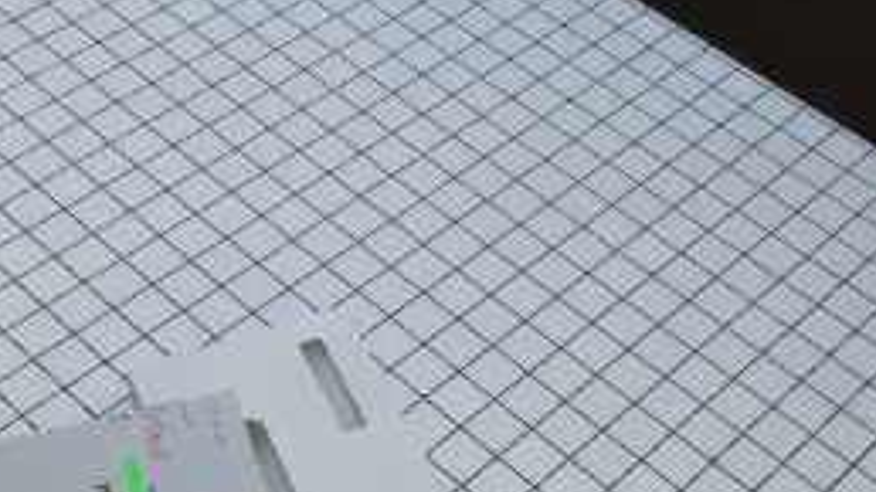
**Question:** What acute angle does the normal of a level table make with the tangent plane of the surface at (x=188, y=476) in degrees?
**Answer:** 90 deg

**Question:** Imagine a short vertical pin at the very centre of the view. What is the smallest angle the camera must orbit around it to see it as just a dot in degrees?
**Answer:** 44 deg

